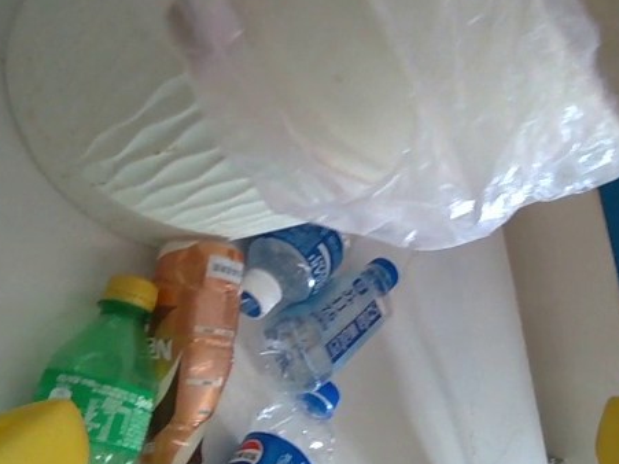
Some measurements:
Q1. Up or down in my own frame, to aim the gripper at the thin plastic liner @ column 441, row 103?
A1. up

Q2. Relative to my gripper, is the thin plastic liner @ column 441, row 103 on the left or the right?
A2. right

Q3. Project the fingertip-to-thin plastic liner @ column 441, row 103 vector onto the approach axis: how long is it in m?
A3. roughly 0.091 m

